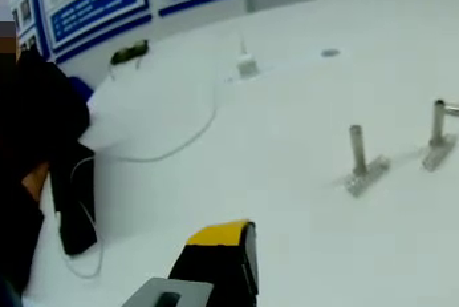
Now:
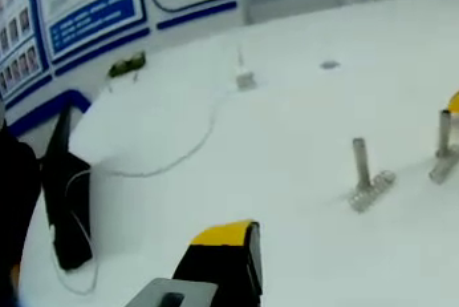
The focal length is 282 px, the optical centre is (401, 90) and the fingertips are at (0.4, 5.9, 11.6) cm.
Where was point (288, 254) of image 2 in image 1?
[286, 238]
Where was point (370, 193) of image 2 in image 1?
[365, 179]
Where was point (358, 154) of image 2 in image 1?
[355, 141]
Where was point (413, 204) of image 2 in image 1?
[407, 191]
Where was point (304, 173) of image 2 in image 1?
[303, 159]
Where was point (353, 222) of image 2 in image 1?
[349, 208]
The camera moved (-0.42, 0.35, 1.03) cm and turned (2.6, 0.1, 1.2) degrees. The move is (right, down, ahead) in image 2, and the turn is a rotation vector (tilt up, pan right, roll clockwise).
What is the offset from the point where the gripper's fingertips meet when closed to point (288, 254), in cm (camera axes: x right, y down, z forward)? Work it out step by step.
Match in image 1: (286, 238)
Lens distortion: too large to triangulate
Depth ~ 19.5 cm
Right of the camera ~ -9.5 cm
Down from the camera ~ 13.8 cm
From the fingertips = (right, down, depth) - fingertips = (-9.5, 13.8, 19.5) - (0.4, 5.9, 11.6) = (-9.9, 7.9, 7.9) cm
Between the fingers? no
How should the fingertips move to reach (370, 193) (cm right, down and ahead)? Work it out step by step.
Match in image 1: (365, 179)
Lens distortion: small
Corrected for the turn = (365, 179) rotated by (-2.6, -0.1, -1.2) degrees = (366, 194)
Shift in x = 366 - 370 = -4 px, too small to triangulate
Depth ~ 26.1 cm
Right of the camera ~ -3.1 cm
Down from the camera ~ 10.0 cm
From the fingertips = (right, down, depth) - fingertips = (-3.1, 10.0, 26.1) - (0.4, 5.9, 11.6) = (-3.5, 4.1, 14.5) cm
Between the fingers? no
